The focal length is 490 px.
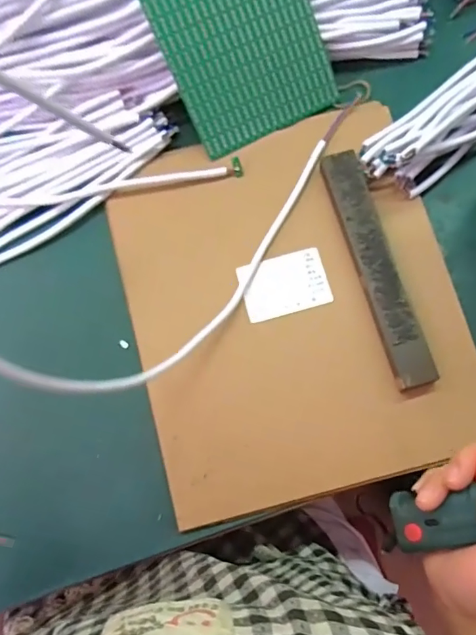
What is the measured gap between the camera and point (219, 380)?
0.396m

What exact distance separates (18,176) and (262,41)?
0.782ft

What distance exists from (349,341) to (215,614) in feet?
0.780

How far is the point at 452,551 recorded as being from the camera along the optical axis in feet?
0.922

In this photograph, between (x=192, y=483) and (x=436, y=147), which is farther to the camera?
(x=436, y=147)

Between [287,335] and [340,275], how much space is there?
0.066 meters

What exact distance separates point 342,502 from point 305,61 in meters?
0.461

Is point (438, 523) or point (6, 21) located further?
point (6, 21)

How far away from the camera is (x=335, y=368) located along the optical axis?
1.301ft

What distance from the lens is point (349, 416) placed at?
0.381 m

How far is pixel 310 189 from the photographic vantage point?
438 mm

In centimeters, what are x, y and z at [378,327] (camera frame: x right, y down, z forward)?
(11.2, 0.8, 38.6)

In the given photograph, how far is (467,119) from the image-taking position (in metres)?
0.436

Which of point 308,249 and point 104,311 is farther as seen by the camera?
point 104,311

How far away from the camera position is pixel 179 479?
365mm

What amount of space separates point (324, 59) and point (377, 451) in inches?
13.47

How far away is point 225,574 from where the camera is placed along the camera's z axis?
28.8 cm

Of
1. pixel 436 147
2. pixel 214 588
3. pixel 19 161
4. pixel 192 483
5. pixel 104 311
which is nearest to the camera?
pixel 214 588

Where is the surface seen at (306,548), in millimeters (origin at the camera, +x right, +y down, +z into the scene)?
(60, 202, 405)

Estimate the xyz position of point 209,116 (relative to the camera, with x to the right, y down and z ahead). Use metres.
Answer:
(-0.021, -0.166, 0.451)

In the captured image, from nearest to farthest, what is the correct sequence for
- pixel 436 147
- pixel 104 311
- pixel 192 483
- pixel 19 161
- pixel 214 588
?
1. pixel 214 588
2. pixel 192 483
3. pixel 436 147
4. pixel 19 161
5. pixel 104 311

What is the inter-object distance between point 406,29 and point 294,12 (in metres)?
0.101

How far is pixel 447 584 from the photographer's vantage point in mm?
278
